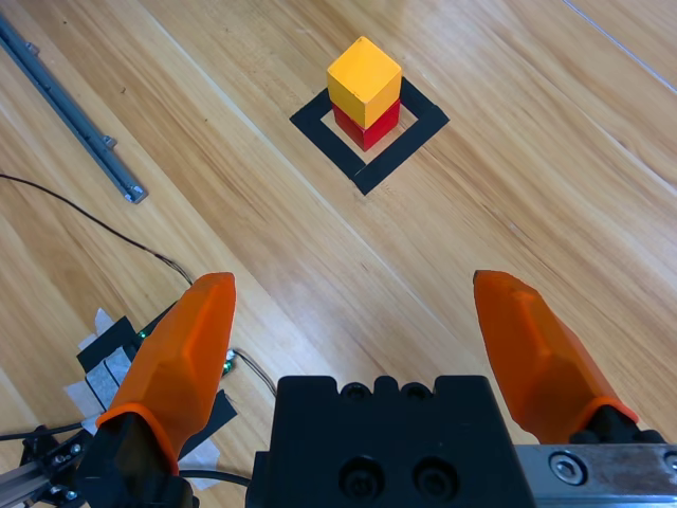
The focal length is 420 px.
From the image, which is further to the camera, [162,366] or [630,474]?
[162,366]

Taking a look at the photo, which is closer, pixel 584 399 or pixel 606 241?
pixel 584 399

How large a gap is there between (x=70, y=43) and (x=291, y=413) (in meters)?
0.490

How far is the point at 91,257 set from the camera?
14.80 inches

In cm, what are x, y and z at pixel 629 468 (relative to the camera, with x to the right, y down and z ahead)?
(5.2, 3.7, 7.3)

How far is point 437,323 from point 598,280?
136 mm

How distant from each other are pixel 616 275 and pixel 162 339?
358mm

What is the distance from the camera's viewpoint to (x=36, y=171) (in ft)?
1.288

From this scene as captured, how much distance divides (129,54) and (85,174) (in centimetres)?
12.7

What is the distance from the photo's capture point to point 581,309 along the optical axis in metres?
0.335

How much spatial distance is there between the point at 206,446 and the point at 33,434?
0.147 meters

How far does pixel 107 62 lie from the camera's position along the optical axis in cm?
40.4

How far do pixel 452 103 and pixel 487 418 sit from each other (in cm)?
34.9

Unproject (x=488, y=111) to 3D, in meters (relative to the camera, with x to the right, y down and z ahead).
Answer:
(0.133, -0.134, 0.365)

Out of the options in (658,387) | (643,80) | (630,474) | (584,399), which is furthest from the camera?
(643,80)

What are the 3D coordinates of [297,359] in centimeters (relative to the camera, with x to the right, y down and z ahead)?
(-3.4, 8.1, 34.8)

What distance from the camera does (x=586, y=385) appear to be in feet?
0.303

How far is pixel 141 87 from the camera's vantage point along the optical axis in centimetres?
39.7

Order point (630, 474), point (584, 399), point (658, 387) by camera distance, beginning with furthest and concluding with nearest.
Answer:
point (658, 387)
point (584, 399)
point (630, 474)

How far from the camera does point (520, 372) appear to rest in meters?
0.111

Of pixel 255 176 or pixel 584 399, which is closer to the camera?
pixel 584 399

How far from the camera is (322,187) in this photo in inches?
14.49

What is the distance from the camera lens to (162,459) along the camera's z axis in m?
0.089
